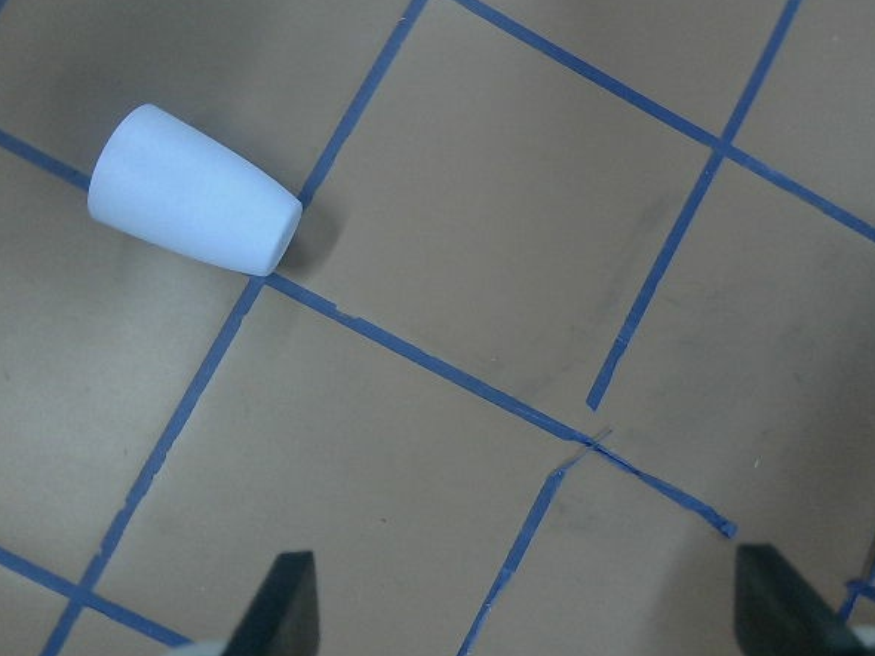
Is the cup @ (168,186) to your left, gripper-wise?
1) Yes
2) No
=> 1)
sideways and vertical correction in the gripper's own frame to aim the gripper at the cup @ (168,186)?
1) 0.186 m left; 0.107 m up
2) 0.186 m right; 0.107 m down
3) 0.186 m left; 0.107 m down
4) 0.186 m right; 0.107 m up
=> 1)
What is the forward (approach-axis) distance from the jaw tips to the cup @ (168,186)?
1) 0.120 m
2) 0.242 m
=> 2)
